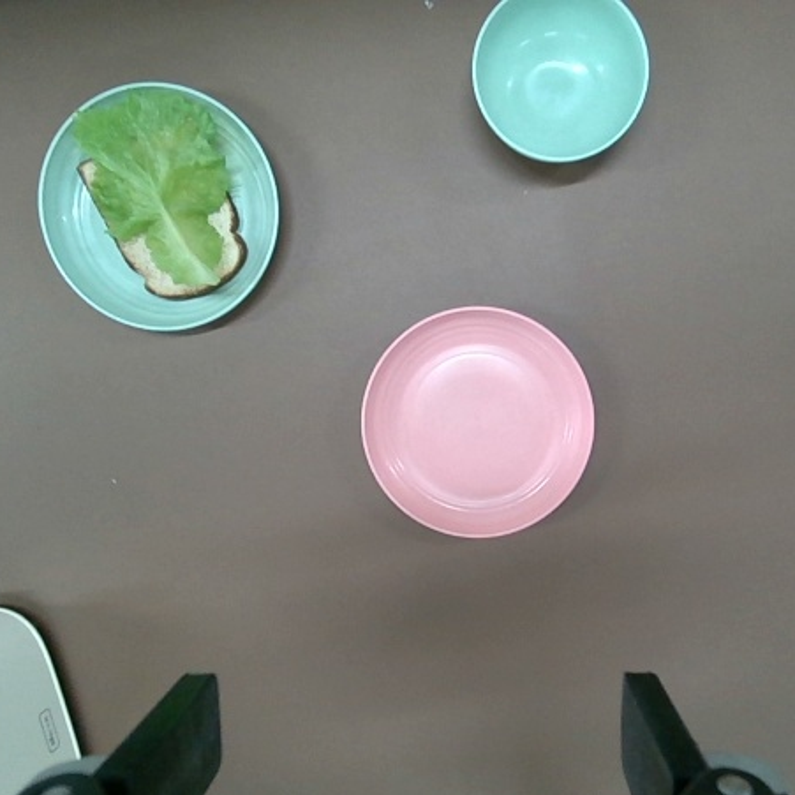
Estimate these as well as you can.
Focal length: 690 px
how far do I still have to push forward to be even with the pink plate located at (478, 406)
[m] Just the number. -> 0.44
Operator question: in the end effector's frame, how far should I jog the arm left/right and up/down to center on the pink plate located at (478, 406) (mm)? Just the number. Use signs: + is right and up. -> +21, +45
